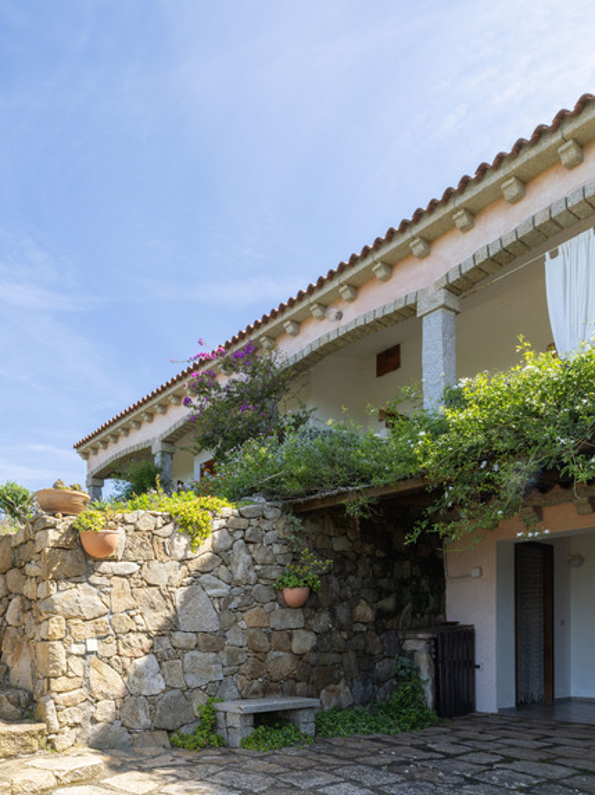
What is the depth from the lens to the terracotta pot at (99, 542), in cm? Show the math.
Edge pixels: (79, 536), (120, 536)
Real size across the view ≈ 36.6 cm
Size in pixels = 120 - 79 = 41 px
Focal length ≈ 730 px
Depth = focal length * real size / size in pixels = 730 * 36.6 / 41 = 651.7 cm
